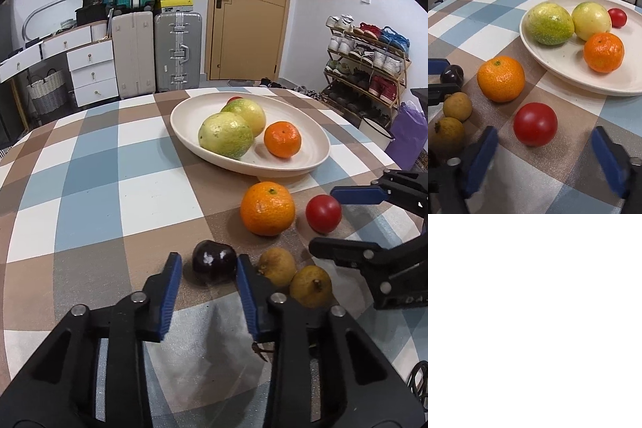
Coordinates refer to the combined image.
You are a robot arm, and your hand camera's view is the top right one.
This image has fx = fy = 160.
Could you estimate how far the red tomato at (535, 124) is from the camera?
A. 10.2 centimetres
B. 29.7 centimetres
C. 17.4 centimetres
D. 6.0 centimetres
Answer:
A. 10.2 centimetres
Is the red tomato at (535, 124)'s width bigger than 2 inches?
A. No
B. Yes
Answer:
A. No
